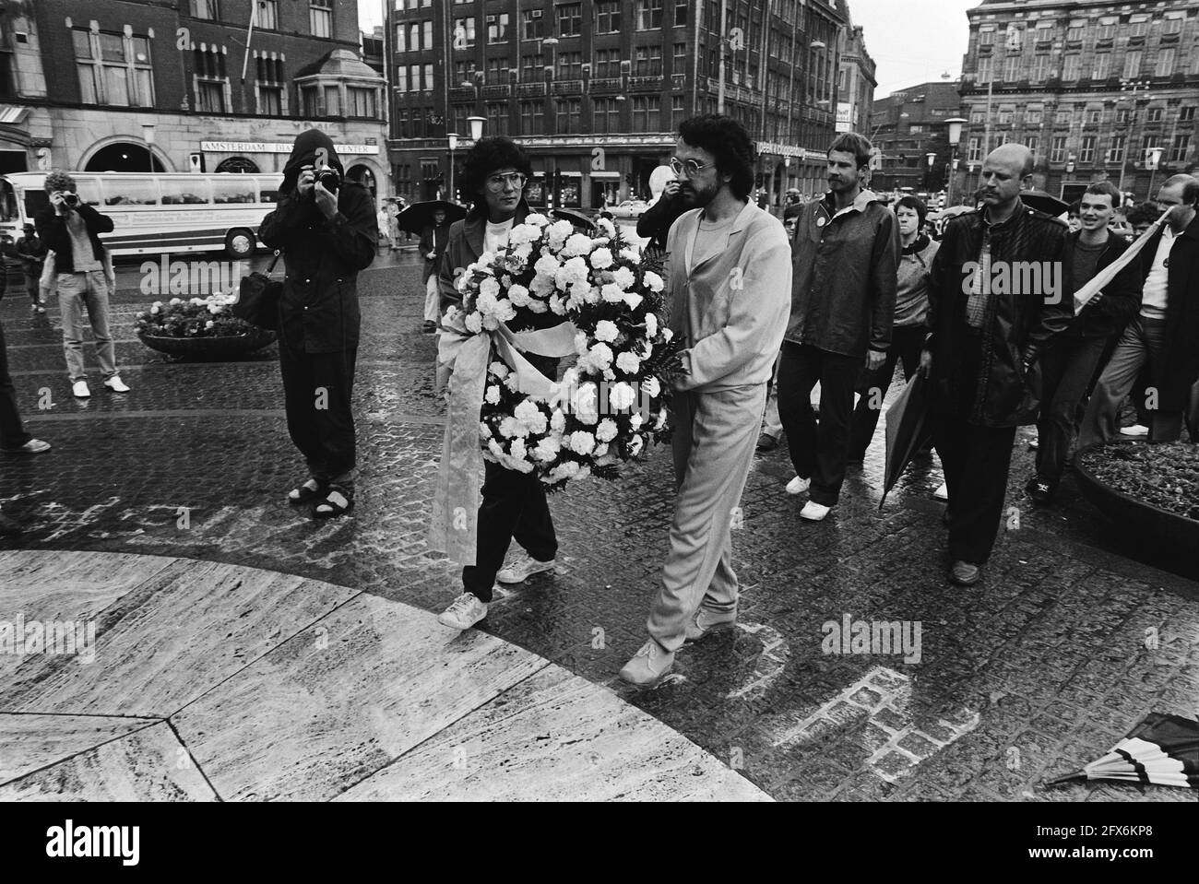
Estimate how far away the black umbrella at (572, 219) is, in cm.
373.6
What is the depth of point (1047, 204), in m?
5.090
